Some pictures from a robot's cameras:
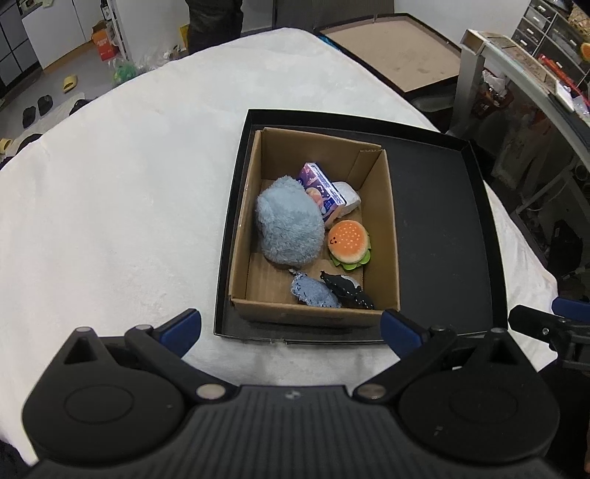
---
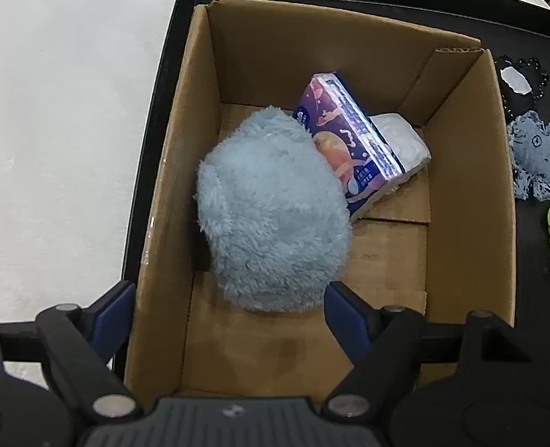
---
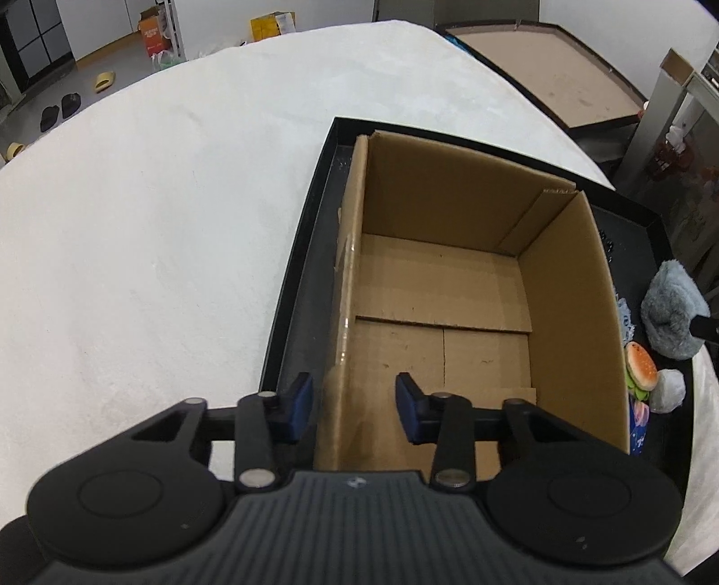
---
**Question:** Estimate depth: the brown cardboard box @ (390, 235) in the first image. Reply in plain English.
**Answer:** 27 cm.

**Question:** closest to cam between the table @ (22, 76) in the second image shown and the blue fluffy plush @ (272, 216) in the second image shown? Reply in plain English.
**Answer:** The blue fluffy plush, by the look of it.

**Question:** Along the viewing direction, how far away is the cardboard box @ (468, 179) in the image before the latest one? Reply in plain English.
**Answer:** Depth: 19 cm.

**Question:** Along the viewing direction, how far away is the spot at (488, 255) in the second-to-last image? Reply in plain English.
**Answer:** Depth: 17 cm.

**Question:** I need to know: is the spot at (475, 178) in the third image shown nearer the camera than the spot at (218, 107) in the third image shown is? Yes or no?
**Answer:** Yes

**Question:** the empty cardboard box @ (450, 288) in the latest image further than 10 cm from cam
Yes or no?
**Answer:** Yes

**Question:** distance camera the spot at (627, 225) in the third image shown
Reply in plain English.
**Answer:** Looks like 30 cm.

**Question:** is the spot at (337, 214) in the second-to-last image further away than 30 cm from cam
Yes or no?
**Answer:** No

